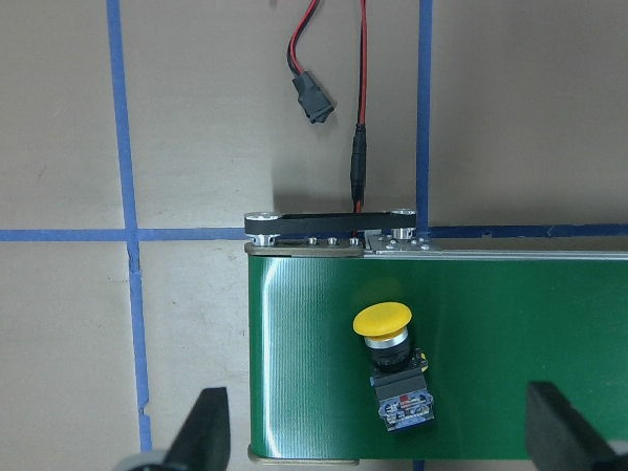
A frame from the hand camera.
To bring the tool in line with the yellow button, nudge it right.
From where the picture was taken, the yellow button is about 324 mm away.
